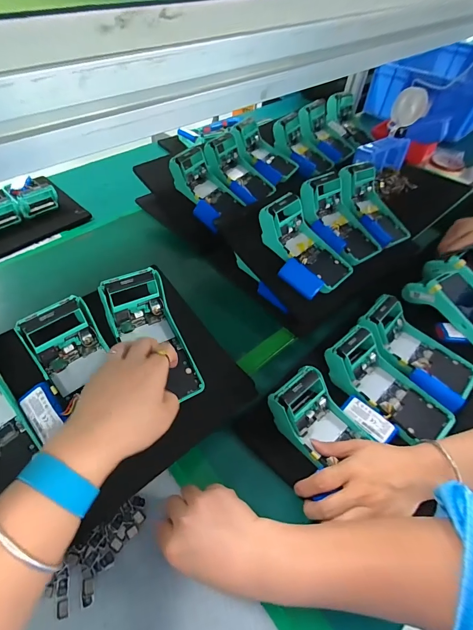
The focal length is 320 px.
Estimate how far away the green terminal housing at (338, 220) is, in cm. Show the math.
Endpoints: (309, 179), (359, 264)
Actual size ≈ 17.8 cm
Size in the image = sqrt((359 - 309)^2 + (264 - 179)^2) = 99 px
Depth = focal length * actual size / size in the image = 320 * 17.8 / 99 = 57.5 cm
